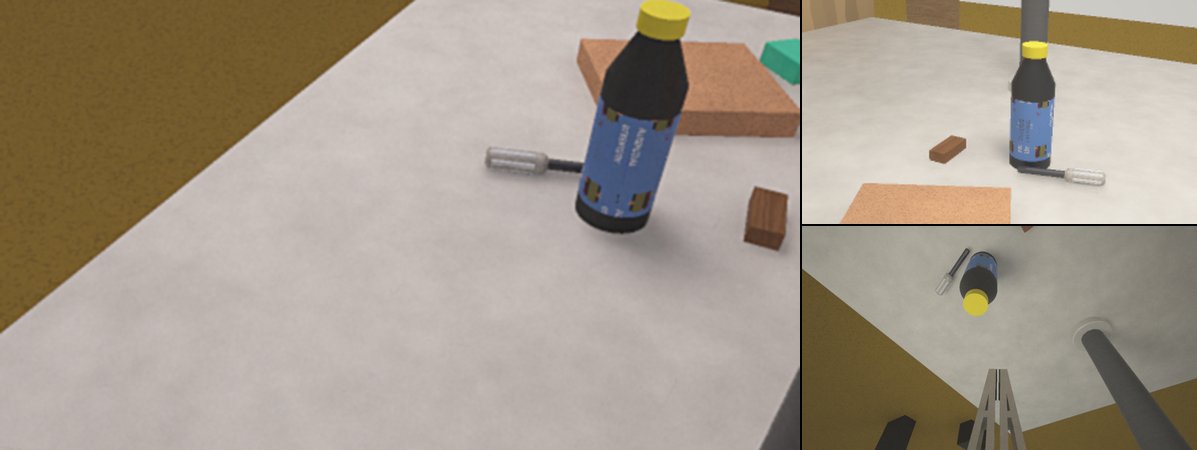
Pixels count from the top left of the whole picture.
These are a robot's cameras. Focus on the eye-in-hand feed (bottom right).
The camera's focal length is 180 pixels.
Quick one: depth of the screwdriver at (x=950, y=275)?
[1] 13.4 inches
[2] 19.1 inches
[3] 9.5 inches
[1] 13.4 inches
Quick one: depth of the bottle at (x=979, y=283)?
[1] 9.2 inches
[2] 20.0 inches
[1] 9.2 inches
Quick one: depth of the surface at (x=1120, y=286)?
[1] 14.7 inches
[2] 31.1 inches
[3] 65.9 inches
[1] 14.7 inches
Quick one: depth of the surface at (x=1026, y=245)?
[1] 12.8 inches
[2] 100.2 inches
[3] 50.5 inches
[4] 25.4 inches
[1] 12.8 inches
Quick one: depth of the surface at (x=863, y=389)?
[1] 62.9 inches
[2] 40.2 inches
[1] 62.9 inches
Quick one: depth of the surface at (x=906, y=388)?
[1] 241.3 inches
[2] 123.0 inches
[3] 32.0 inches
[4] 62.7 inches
[4] 62.7 inches
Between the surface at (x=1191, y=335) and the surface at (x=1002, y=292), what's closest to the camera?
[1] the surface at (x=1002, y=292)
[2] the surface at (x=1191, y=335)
[1] the surface at (x=1002, y=292)
